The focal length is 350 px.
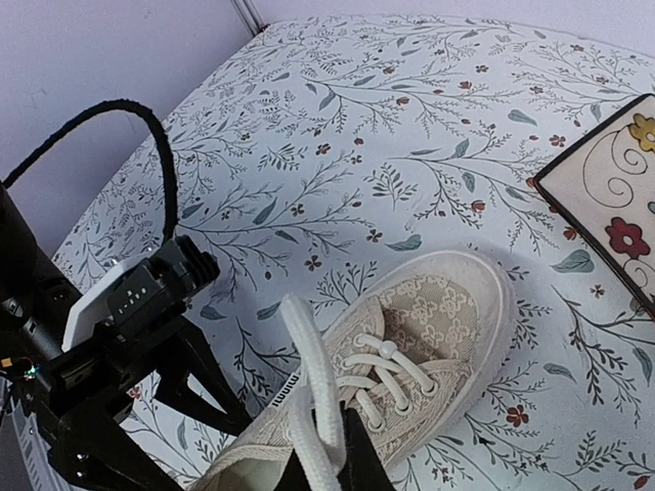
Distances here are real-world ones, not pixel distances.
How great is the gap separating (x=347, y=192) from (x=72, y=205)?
57.0 cm

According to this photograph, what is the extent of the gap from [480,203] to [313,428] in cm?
23.4

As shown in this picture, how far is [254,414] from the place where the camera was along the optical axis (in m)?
0.233

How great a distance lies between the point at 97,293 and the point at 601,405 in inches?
11.18

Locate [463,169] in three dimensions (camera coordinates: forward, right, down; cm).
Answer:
(28.3, 11.6, -6.4)

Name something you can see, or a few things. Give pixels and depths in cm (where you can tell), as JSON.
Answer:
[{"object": "tile", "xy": [614, 205], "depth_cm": 20.4}, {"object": "sneaker", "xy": [409, 353]}, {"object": "laces", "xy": [317, 409]}, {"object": "desk", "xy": [409, 133], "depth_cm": 32.8}]

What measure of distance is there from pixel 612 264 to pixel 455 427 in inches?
5.80

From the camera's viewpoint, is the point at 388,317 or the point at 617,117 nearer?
the point at 388,317

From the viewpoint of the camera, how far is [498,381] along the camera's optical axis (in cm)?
19.0

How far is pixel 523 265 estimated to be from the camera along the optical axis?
0.727 feet

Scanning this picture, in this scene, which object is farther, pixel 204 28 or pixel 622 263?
pixel 204 28

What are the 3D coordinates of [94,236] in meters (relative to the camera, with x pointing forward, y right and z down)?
(0.454, -0.360, -0.011)

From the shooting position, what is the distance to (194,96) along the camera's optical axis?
577 millimetres

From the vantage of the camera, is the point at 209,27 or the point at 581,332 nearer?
the point at 581,332

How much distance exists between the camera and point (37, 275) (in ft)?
0.545

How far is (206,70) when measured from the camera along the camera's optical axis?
0.668 metres

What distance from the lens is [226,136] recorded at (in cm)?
44.7

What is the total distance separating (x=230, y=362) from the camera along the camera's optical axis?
10.39 inches
